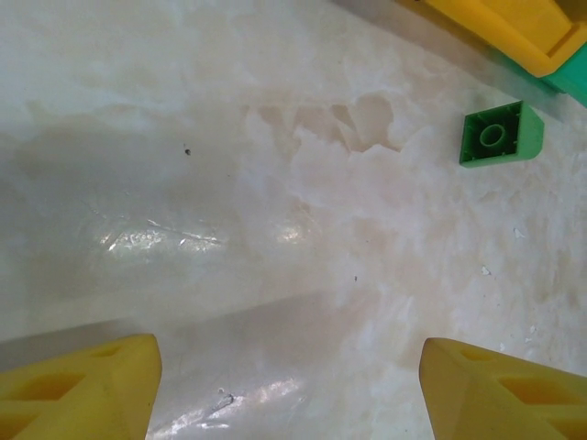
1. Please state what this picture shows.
The picture shows a green toy brick lying on its side on a pale surface, with yellow gripper fingers at the lower corners and part of a yellow-orange object at the upper right.
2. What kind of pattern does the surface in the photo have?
A mottled, marble-like pattern
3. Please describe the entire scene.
A glossy cream and beige surface with shiny reflections and a few dark specks fills most of the view. A hollow green toy brick lies on its side towards the upper right, near a yellow-orange object and a teal-green one that are cut off by the edge of the photo. Two yellow gripper fingers extend into view from the lower left and lower right.
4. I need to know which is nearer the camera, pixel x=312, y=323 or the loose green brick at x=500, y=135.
Pixel x=312, y=323
